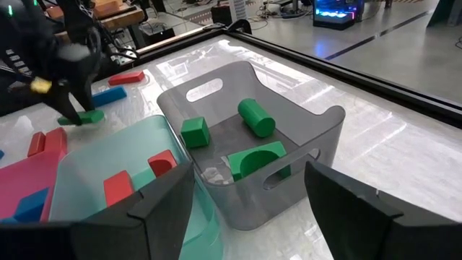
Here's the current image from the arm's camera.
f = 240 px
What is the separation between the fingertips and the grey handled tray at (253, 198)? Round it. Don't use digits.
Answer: Nine centimetres.
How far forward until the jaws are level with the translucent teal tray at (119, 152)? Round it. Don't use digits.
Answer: Seventeen centimetres.
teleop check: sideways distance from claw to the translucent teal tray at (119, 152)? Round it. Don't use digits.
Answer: Left by fifteen centimetres.
